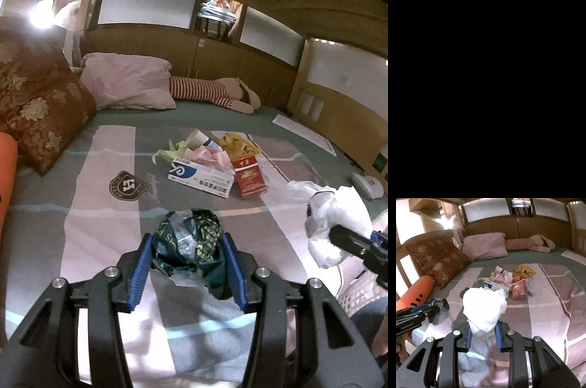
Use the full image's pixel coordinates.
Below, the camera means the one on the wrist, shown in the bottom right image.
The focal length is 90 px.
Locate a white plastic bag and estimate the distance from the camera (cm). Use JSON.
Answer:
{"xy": [484, 309], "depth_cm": 10.3}

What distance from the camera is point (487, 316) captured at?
9.7 cm

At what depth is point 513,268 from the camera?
0.581 m

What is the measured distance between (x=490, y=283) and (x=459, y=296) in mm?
168

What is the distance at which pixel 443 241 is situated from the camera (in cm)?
61.6

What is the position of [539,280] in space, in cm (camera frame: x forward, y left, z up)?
(42.7, -26.2, 6.8)

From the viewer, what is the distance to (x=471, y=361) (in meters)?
0.191

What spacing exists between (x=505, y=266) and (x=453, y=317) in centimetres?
49.4

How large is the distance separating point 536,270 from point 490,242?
606 mm

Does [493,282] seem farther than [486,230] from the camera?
No

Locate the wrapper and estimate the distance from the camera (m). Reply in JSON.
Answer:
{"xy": [438, 304], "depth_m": 0.182}

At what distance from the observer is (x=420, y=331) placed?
27.9cm

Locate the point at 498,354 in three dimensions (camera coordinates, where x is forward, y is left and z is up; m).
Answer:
(0.200, -0.022, -0.165)

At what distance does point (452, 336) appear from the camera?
0.068 m

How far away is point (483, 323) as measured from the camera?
0.309ft

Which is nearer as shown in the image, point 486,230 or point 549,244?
point 549,244

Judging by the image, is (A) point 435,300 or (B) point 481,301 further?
(A) point 435,300

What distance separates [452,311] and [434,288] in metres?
0.349

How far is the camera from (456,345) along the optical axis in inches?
2.45
